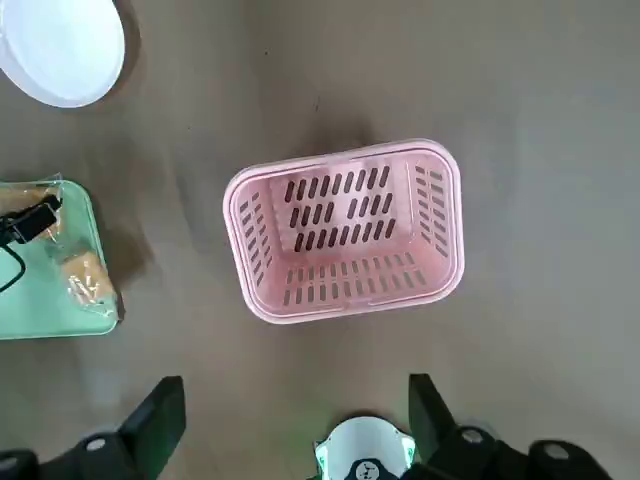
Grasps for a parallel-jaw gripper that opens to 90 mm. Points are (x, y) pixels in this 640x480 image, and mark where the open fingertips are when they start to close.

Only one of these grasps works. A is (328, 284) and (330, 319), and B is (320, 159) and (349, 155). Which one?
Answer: A

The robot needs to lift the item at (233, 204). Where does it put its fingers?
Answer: [[332, 142], [336, 171]]

